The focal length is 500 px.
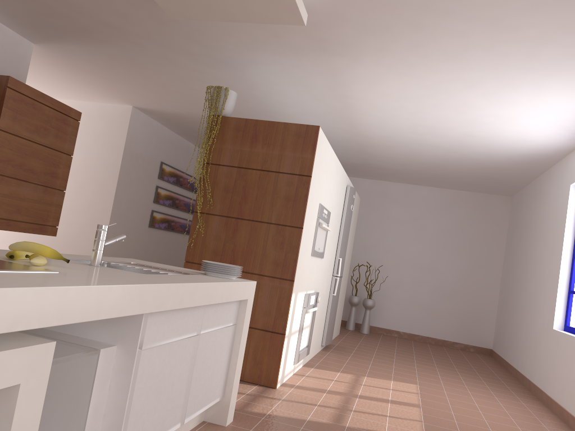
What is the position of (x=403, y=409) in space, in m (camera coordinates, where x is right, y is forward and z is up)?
(0.86, 3.69, -1.44)

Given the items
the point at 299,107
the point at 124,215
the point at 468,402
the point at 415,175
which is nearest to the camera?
the point at 468,402

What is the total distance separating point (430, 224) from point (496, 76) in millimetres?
4744

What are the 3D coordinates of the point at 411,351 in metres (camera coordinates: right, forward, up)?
(1.68, 6.74, -1.84)

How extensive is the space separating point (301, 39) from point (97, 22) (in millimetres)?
1604

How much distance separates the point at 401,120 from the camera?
4979 millimetres

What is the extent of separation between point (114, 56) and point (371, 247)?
5.18m

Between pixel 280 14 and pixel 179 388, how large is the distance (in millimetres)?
2119

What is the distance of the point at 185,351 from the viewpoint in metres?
2.13

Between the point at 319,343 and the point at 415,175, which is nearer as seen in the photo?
the point at 319,343

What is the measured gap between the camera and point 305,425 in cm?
297

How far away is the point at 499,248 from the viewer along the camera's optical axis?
783 cm

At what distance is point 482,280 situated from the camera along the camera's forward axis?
783cm

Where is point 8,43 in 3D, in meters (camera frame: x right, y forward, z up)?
(-2.39, 4.27, 1.48)

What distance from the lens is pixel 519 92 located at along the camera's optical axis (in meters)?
3.81

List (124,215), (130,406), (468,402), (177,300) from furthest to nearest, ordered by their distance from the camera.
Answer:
(124,215) → (468,402) → (177,300) → (130,406)

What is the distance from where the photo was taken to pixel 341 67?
3.90 m

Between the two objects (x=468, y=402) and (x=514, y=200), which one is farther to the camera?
(x=514, y=200)

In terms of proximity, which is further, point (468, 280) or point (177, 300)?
point (468, 280)

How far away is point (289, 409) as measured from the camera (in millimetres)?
3221

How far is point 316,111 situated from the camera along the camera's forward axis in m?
5.13

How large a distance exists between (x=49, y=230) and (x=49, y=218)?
11cm

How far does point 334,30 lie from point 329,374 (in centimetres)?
289
